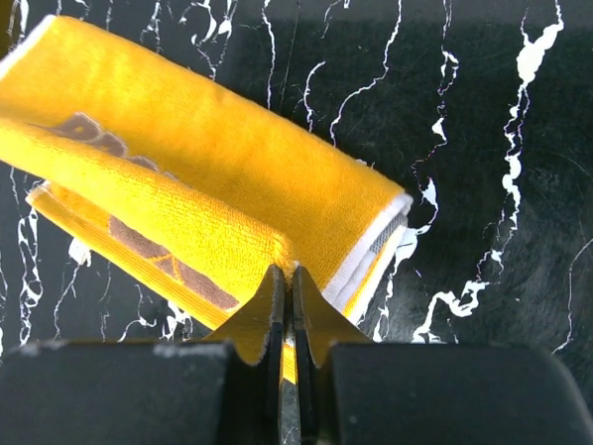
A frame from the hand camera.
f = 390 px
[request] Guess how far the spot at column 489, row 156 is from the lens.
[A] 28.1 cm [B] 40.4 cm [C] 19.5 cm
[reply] [C] 19.5 cm
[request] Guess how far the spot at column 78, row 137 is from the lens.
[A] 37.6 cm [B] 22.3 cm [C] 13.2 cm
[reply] [B] 22.3 cm
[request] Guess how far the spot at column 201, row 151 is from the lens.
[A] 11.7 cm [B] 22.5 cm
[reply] [B] 22.5 cm
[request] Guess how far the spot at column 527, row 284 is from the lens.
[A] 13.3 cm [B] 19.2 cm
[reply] [B] 19.2 cm
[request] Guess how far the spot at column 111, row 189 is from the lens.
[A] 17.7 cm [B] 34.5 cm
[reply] [A] 17.7 cm
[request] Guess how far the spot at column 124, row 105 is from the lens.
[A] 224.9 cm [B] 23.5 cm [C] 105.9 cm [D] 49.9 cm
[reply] [B] 23.5 cm
